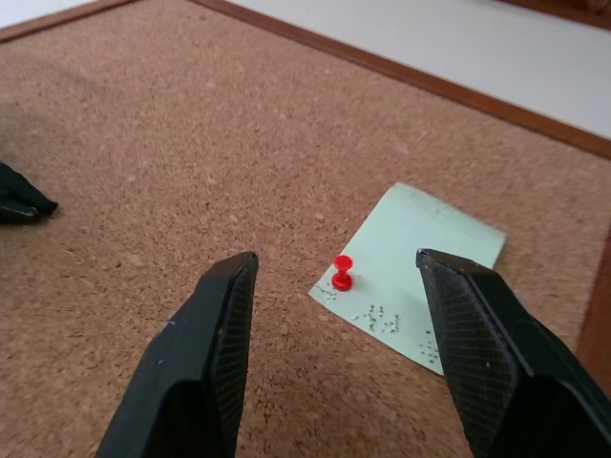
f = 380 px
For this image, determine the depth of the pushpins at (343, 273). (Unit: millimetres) 134 mm or so.
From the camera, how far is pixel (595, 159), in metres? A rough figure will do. Maybe 0.19 m.
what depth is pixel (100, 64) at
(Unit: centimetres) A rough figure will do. Around 24 cm.
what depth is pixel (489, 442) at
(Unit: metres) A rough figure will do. The depth is 0.07 m.
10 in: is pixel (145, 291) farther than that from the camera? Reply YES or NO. NO
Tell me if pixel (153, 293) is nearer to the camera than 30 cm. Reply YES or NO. YES
